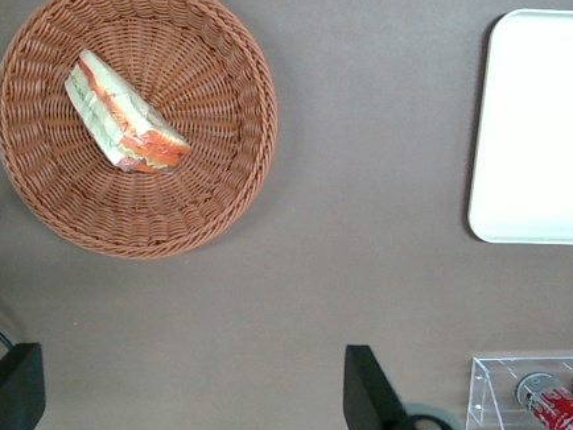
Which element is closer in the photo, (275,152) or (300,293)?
(275,152)

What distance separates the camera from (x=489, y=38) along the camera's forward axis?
583 mm

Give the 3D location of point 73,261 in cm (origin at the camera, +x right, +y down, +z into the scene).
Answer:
(-25.4, 5.6, 59.0)

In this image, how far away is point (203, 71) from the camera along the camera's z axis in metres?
0.541

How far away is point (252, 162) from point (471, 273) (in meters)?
0.307

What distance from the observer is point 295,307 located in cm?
63.5

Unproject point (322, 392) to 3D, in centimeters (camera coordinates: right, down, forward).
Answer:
(4.4, 22.4, 66.6)

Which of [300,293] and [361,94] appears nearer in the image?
[361,94]

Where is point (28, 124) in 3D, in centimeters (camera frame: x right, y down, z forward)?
(-27.7, -9.7, 52.2)

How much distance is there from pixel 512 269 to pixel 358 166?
232mm

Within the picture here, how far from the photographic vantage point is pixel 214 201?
563mm

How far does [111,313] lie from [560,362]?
56.5 centimetres

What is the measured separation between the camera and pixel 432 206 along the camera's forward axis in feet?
2.043

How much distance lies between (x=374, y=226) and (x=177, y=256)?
236 mm

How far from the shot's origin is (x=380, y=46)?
1.878 feet

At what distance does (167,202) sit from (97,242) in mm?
88

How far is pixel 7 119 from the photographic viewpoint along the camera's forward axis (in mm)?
498

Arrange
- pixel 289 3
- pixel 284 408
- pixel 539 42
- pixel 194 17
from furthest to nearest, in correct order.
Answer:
pixel 284 408, pixel 539 42, pixel 289 3, pixel 194 17

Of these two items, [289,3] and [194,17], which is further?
[289,3]

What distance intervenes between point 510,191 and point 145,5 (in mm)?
462

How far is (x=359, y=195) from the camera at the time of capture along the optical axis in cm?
61.0

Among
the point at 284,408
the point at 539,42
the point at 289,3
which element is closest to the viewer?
the point at 289,3

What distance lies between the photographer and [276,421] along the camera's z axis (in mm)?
669
